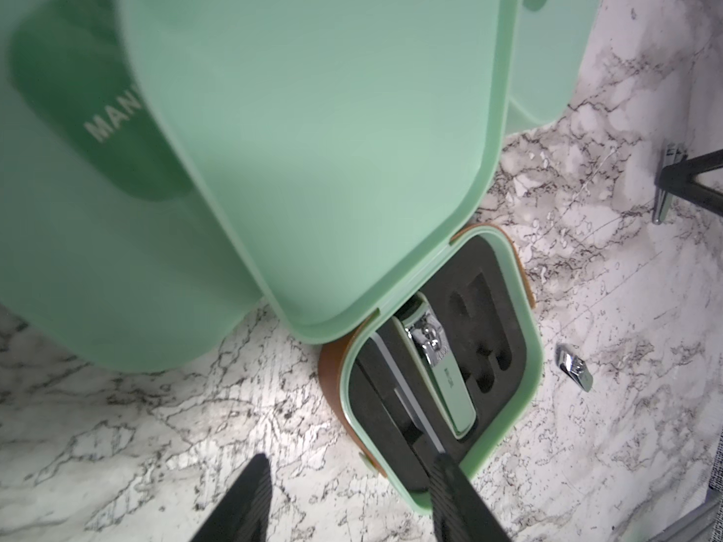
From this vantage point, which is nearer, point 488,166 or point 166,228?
point 166,228

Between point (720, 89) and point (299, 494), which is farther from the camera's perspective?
point (720, 89)

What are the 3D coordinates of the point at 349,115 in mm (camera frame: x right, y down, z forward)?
(-3, -33, 76)

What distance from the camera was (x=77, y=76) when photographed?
66 millimetres

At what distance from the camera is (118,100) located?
6.9 centimetres

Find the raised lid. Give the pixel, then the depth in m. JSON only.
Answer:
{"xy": [323, 135], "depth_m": 0.074}

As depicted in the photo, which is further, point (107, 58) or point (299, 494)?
point (299, 494)

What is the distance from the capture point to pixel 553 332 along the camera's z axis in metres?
0.222

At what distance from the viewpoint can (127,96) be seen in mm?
70

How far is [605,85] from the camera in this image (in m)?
0.214

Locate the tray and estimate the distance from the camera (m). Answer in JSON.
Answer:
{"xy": [532, 351], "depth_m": 0.182}

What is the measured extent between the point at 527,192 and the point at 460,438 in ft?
0.419

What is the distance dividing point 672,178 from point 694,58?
93 millimetres

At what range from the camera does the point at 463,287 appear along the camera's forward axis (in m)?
0.153

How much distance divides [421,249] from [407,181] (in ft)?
0.089

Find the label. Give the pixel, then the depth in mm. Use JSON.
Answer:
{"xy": [81, 95], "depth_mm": 66}

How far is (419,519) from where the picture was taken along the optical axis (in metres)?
0.178

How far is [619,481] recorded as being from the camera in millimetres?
317

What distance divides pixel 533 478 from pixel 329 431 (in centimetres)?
17.9

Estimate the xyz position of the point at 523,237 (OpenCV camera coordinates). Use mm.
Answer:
(90, -17, 191)
